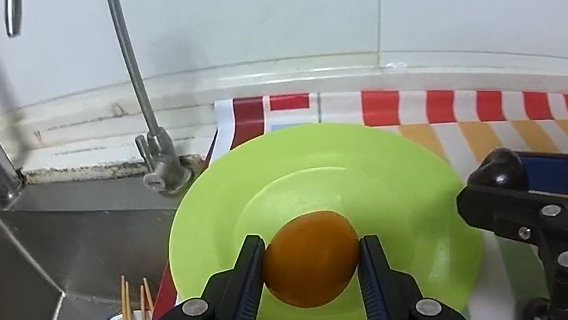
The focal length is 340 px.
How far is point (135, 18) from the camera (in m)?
0.298
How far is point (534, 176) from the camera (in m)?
0.130
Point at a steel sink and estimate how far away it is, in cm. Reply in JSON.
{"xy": [41, 253], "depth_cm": 34.3}
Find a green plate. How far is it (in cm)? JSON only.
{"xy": [216, 226], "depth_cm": 23.5}
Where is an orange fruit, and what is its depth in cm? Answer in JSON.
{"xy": [312, 258], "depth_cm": 10.5}
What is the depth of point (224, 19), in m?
0.309
